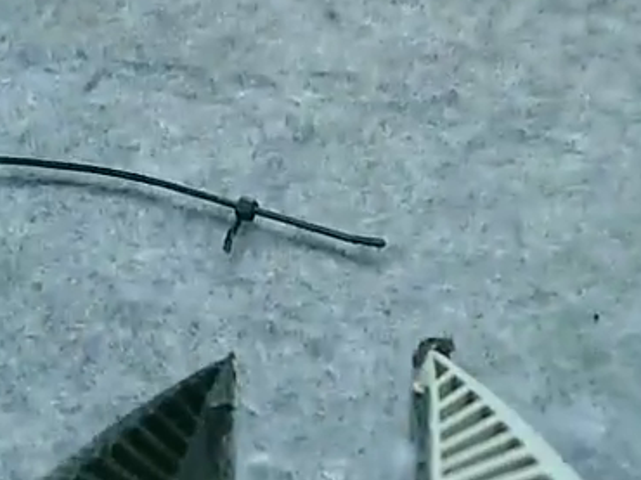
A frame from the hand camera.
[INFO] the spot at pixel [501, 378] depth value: 0.17 meters.
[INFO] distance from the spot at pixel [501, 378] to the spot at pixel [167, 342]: 0.08 meters.
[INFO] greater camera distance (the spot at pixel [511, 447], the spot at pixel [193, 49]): The spot at pixel [193, 49].
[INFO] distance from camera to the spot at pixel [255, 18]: 0.21 meters.
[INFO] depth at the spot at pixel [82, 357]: 0.18 meters.
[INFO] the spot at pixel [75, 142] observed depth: 0.21 meters.
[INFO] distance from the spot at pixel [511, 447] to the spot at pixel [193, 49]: 0.14 meters.
